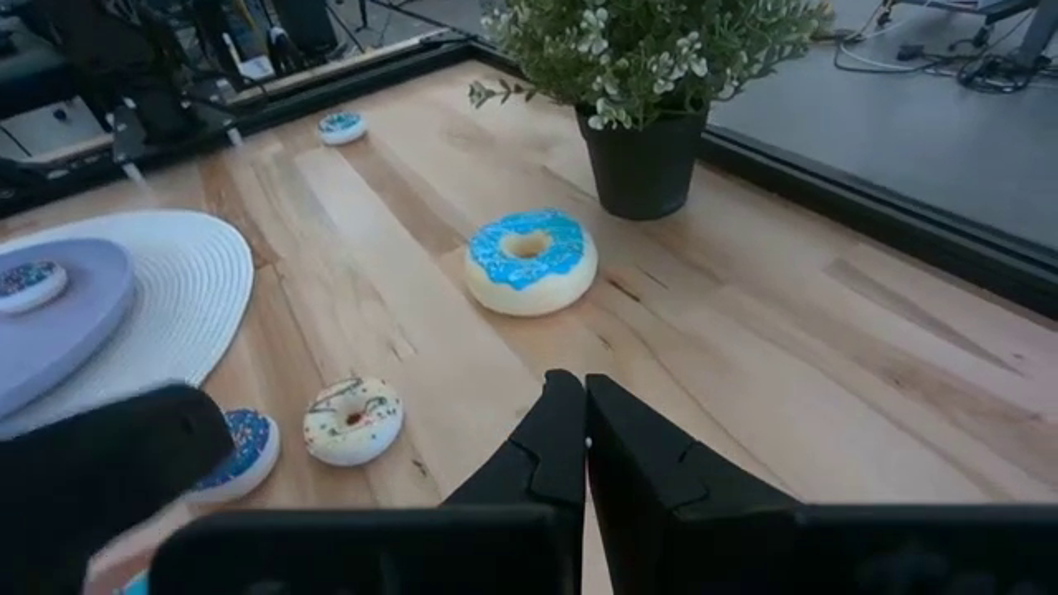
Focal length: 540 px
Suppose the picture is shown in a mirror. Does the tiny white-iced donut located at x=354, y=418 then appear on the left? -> no
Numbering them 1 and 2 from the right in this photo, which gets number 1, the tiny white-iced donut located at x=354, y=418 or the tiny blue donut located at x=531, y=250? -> the tiny blue donut
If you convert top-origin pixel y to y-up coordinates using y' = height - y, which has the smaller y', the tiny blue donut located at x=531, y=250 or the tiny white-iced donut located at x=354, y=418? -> the tiny white-iced donut
